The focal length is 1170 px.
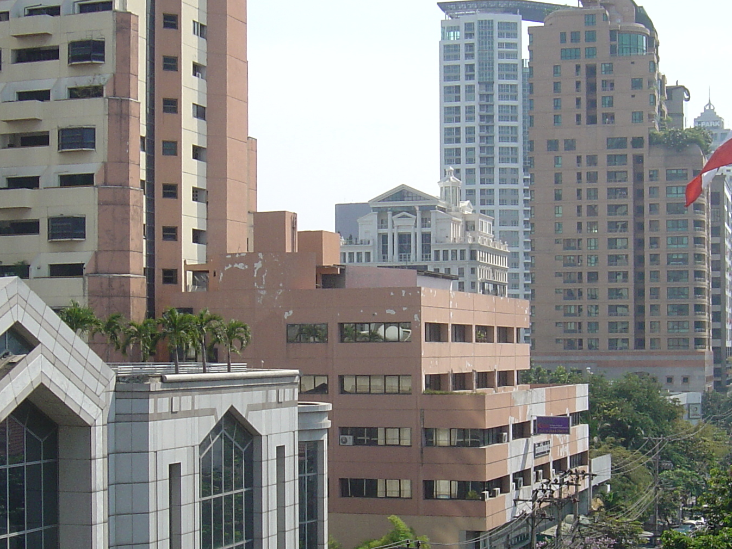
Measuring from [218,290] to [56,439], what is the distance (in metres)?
35.5

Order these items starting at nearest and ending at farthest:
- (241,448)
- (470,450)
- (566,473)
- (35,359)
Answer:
(35,359) < (241,448) < (470,450) < (566,473)

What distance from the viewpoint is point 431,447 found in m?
61.4

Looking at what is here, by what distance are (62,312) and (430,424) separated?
2213cm

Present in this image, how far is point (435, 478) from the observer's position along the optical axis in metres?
61.2

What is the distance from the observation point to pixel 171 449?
3565 cm

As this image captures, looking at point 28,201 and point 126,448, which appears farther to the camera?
point 28,201

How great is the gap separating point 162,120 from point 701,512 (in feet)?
167

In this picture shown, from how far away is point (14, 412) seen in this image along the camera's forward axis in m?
30.5

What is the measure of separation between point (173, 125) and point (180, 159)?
7.17 ft

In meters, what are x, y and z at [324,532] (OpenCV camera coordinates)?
(-1.71, 10.60, 47.59)

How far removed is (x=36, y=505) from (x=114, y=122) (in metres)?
41.7

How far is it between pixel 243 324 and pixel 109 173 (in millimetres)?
14800

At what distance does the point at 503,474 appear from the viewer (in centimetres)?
6380

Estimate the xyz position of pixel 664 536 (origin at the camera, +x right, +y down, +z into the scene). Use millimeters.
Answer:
(7516, 6579, 29186)

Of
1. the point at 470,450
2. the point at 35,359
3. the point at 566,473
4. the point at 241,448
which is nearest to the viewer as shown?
the point at 35,359

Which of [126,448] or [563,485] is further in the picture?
[563,485]

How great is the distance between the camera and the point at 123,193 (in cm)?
6951

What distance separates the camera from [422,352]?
62241 mm

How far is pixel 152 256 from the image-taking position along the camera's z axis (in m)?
74.5

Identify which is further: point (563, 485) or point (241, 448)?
point (563, 485)

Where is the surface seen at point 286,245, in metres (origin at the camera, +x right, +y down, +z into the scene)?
(-4.57, -1.62, 67.62)

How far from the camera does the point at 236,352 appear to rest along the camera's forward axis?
217 feet
